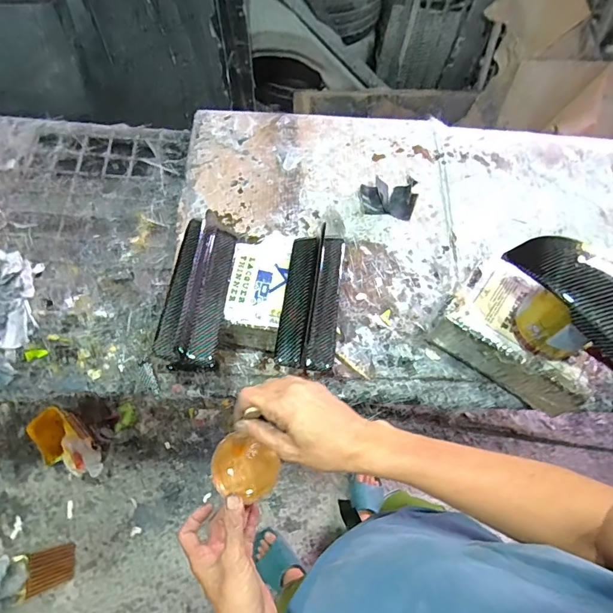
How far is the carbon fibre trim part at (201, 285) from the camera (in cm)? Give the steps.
Opposite edges: (204, 220), (177, 370)
Real size ≈ 25.0 cm
Size in pixels = √((204 - 177)² + (370 - 220)²) = 152 px
Focal length ≈ 420 px
Depth = focal length · real size / size in pixels = 420 · 25.0 / 152 = 69.1 cm
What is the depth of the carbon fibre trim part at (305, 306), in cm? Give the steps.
Opposite edges: (324, 223), (310, 371)
Real size ≈ 24.4 cm
Size in pixels = √((324 - 310)² + (371 - 223)²) = 149 px
Depth = focal length · real size / size in pixels = 420 · 24.4 / 149 = 68.8 cm
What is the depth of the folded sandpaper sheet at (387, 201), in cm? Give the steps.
Opposite edges: (358, 195), (418, 195)
Real size ≈ 13.0 cm
Size in pixels = 418 - 358 = 60 px
Depth = focal length · real size / size in pixels = 420 · 13.0 / 60 = 91.0 cm
